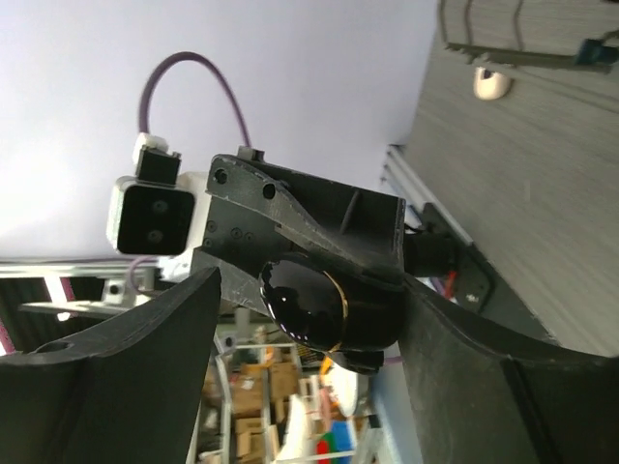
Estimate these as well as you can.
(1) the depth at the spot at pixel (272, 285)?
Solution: 12.6 centimetres
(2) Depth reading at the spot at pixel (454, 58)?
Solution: 53.0 centimetres
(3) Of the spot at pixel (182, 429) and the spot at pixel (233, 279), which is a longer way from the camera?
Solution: the spot at pixel (233, 279)
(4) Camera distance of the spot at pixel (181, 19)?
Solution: 58.7 centimetres
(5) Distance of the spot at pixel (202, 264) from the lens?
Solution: 20.1 centimetres
